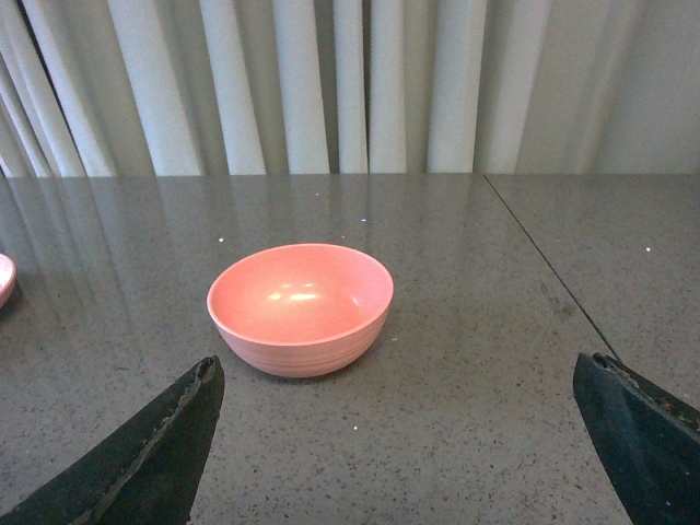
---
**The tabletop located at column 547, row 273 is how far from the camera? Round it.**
Approximately 43 cm.

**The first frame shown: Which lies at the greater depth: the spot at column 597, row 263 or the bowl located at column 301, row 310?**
The spot at column 597, row 263.

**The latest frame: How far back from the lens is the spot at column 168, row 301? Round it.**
Approximately 39 cm.

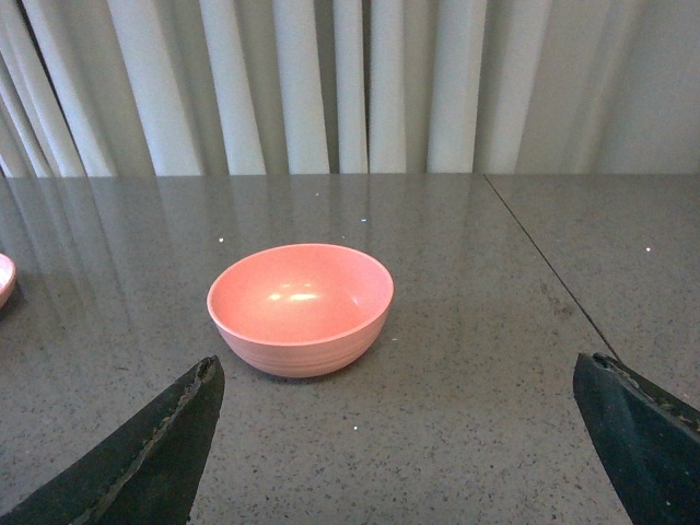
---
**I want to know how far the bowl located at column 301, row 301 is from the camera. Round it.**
Approximately 39 cm.

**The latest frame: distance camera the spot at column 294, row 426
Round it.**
Approximately 27 cm.

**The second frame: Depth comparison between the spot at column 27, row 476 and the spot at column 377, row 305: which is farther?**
The spot at column 377, row 305.

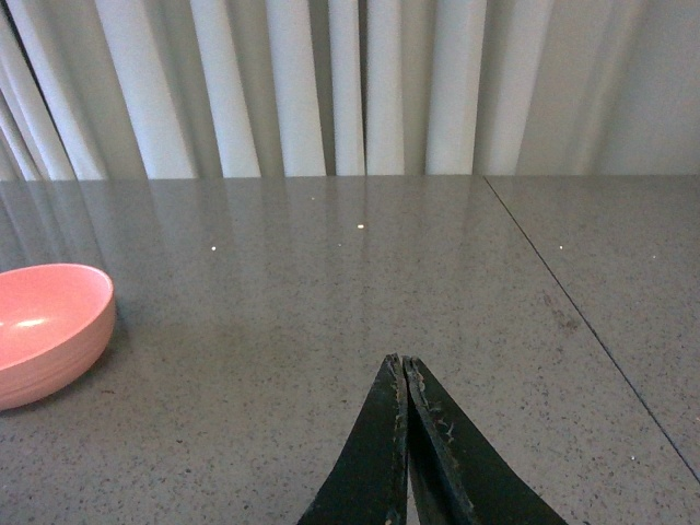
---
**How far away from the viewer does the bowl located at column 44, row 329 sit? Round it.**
Approximately 34 cm.

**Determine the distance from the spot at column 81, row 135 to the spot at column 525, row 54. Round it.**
Approximately 66 cm.

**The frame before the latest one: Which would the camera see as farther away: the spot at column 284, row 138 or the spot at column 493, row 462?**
The spot at column 284, row 138.

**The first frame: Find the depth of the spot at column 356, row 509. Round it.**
Approximately 22 cm.

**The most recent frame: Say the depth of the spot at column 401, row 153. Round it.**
Approximately 69 cm.

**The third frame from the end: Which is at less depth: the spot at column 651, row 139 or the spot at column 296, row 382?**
The spot at column 296, row 382.

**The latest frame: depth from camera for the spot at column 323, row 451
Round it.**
Approximately 26 cm.

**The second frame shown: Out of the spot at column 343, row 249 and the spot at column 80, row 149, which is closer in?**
The spot at column 343, row 249.

